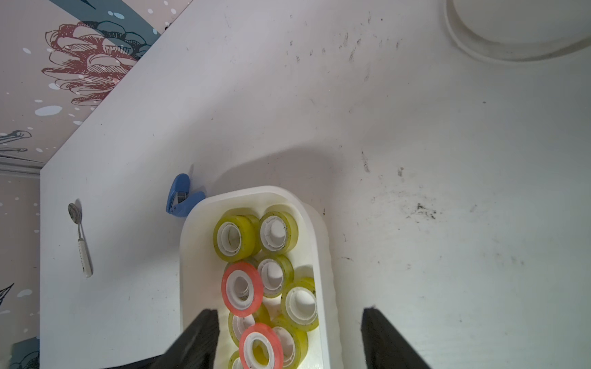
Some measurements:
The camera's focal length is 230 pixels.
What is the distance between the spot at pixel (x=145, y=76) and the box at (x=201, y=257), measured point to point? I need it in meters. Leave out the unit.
0.377

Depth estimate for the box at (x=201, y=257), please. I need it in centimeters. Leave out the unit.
25.9

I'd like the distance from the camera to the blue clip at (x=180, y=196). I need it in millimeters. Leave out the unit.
336

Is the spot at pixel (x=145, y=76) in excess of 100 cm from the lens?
No.

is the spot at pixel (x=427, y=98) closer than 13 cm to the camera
No.

